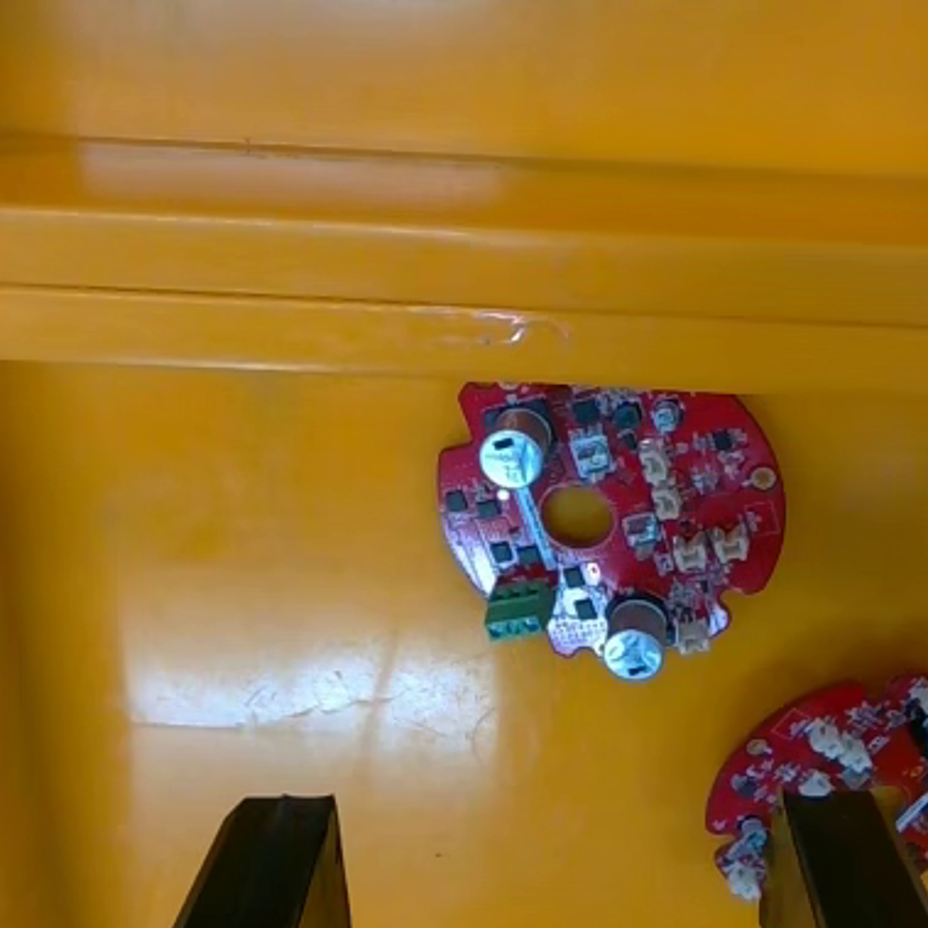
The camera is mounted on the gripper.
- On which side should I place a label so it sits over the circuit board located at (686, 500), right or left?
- right
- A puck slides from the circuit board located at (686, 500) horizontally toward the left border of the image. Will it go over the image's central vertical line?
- yes
